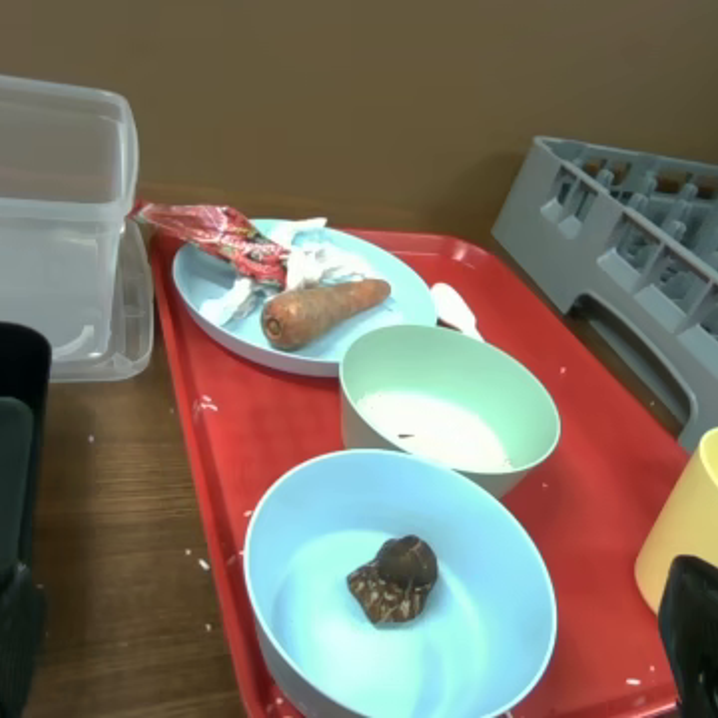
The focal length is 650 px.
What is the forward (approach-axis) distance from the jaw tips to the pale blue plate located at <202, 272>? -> 0.350 meters.
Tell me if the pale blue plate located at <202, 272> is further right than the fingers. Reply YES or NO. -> NO.
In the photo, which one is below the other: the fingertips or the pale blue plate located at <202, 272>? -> The fingertips.
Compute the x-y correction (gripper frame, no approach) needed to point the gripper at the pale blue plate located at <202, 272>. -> Left: 0.102 meters; down: 0.067 meters.
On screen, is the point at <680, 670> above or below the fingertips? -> Below.
